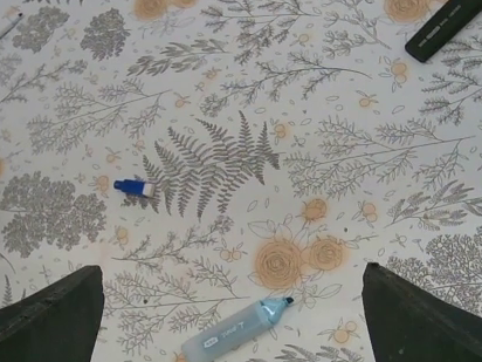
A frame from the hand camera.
From the camera's view, to reach the light blue pen @ (227, 335), which way must the thin white pen @ (0, 32) travel horizontally? right
Is the light blue pen @ (227, 335) less broad than 4 cm? Reply YES or NO. YES
which way does the light blue pen @ (227, 335) move in the image to get to the thin white pen @ (0, 32), up or down? up
